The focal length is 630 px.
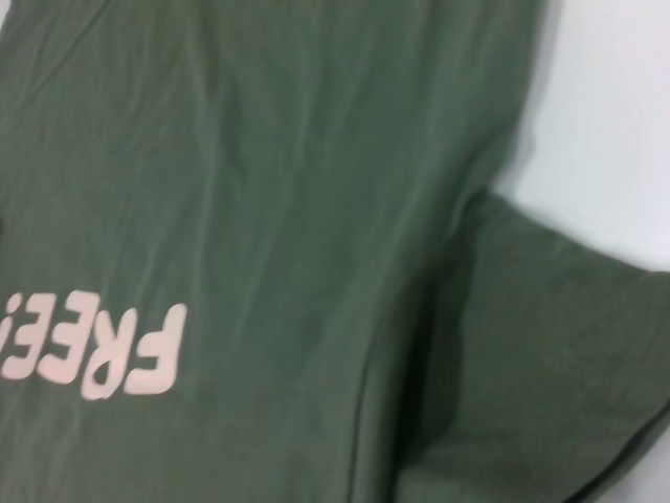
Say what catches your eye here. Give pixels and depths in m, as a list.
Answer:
- lettering (105, 351): 0.351 m

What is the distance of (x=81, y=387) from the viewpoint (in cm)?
35.2

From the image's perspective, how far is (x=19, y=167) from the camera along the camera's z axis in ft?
1.560

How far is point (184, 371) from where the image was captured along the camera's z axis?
0.314 meters

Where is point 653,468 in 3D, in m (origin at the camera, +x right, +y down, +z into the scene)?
(0.097, 0.066, 0.198)

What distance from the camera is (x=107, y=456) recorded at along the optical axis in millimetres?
322

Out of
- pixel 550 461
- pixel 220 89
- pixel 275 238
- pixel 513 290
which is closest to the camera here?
pixel 550 461

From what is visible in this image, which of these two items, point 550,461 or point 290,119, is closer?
point 550,461

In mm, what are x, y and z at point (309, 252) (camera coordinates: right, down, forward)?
(-15, -1, 300)

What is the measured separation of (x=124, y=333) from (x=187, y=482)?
0.098m

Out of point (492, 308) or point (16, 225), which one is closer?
point (492, 308)

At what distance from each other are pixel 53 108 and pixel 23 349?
0.622ft

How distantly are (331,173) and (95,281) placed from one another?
166mm

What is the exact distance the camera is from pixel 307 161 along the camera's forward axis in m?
0.322

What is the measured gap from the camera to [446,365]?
0.798 feet

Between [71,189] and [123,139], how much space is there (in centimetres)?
5.0

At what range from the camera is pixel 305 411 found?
0.268 metres

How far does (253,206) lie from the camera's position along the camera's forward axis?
1.086 ft
